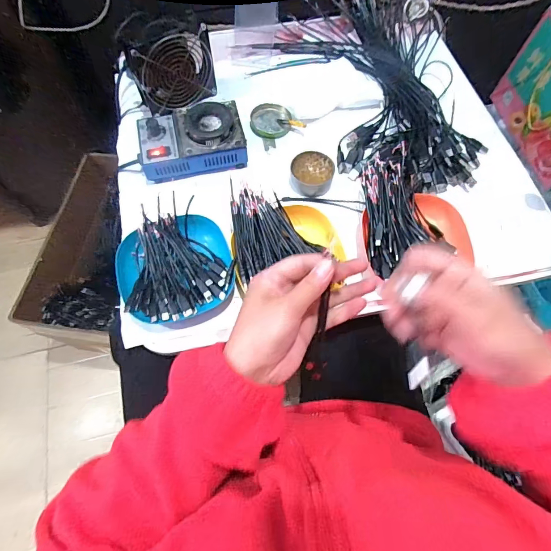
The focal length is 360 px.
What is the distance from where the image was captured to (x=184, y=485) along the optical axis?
27.9 cm

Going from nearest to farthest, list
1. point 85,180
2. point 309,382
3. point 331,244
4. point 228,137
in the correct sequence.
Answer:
point 331,244 < point 228,137 < point 309,382 < point 85,180

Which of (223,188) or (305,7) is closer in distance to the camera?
(223,188)

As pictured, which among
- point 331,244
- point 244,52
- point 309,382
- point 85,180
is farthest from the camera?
point 85,180

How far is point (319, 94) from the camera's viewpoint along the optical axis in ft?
1.98

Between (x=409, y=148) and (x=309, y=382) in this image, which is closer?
(x=409, y=148)

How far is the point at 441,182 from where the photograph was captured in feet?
1.66

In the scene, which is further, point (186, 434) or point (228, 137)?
point (228, 137)

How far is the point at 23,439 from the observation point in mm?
1008

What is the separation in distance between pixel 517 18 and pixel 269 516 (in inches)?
43.81

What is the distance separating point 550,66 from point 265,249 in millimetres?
831

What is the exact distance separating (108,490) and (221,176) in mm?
355

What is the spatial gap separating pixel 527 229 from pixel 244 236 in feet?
1.30

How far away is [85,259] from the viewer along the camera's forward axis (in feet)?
2.85

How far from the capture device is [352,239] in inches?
19.50

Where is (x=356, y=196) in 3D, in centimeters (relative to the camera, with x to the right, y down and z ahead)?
(11.8, -11.6, 52.0)

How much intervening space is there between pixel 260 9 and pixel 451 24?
0.58 meters

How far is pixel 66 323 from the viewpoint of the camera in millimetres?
795

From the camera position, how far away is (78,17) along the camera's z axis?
598mm

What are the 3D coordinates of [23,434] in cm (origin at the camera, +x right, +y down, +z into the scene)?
(-70.8, 44.6, 100.1)

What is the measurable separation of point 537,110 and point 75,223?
1.12m

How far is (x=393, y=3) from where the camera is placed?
64.3 cm

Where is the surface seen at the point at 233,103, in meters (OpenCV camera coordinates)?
(-0.063, -0.257, 0.533)
